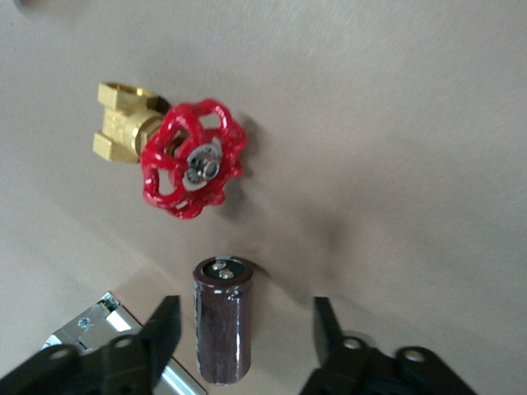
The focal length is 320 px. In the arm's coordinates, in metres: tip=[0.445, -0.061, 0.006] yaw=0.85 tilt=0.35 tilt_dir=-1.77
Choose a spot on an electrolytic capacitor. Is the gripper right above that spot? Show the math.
Electrolytic capacitor: pixel (222, 321)
Where the gripper would land: (246, 321)
Gap right in the picture ~ -0.005 m
Gap up in the picture ~ 0.010 m
Picture right, in the arm's axes = (cos(yaw), sin(yaw)) = (cos(0.85), sin(0.85)) = (0.660, 0.751)
Picture up, in the arm's axes = (-sin(yaw), cos(yaw)) = (-0.751, 0.660)
Move = gap right * picture right + gap up * picture up = -0.005 * (0.660, 0.751) + 0.010 * (-0.751, 0.660) = (-0.011, 0.003) m
Target = tip + move = (0.445, -0.061) + (-0.011, 0.003) = (0.434, -0.058) m
Length of the move = sqrt((-0.011)**2 + 0.003**2) = 0.011 m
Lined up (within 0.02 m)? 0.011 < 0.02, so yes
